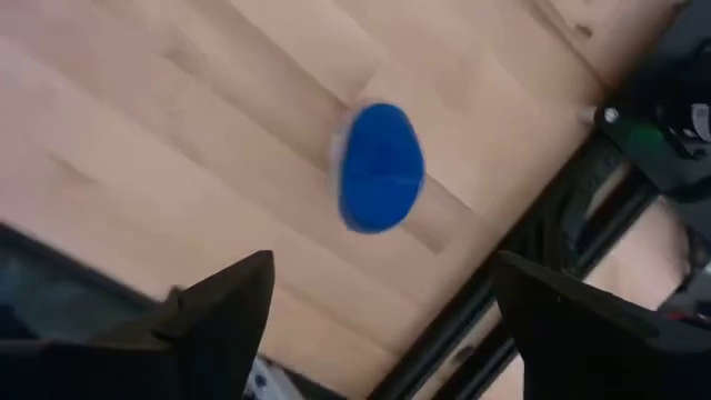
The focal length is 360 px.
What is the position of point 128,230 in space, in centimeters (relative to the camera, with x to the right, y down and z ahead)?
(-15.2, 1.9, 24.2)

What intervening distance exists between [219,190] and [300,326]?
0.402 ft

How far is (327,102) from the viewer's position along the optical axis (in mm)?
242

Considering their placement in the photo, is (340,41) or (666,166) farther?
(666,166)

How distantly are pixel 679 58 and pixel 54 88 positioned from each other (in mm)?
398

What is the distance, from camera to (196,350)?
0.208ft

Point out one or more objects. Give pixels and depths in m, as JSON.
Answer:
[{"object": "blue-topped bottle", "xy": [379, 167], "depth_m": 0.172}]

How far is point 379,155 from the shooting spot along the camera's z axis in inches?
6.78

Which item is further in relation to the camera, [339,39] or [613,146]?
[613,146]

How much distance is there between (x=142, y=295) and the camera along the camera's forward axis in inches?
10.04

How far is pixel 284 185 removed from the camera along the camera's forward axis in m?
0.25

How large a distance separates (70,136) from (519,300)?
26.3cm

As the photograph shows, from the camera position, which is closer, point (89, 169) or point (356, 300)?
point (89, 169)

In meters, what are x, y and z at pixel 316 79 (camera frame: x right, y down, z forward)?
(-0.024, -0.081, 0.237)

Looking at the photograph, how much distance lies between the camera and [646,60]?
0.825 ft

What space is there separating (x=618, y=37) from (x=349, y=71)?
0.666 ft

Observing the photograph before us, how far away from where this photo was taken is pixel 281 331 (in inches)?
11.06

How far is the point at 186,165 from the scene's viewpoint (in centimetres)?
23.7
